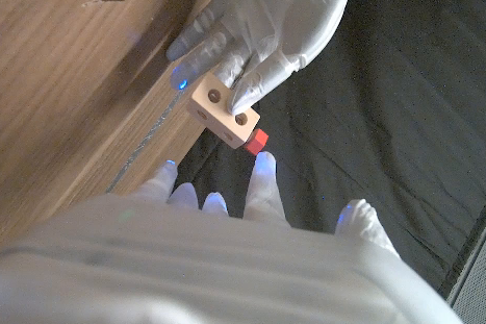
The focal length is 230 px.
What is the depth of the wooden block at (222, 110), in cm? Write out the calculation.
Actual span ≈ 5.8 cm
Edge pixels: (196, 89), (250, 133)
Span in the image = √((250 − 196)² + (133 − 89)²) = 70 px
Depth = focal length × actual span / span in the image = 230 × 5.8 / 70 = 19.1 cm
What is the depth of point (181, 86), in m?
0.249
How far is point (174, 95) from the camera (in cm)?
35.6
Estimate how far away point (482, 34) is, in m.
0.746
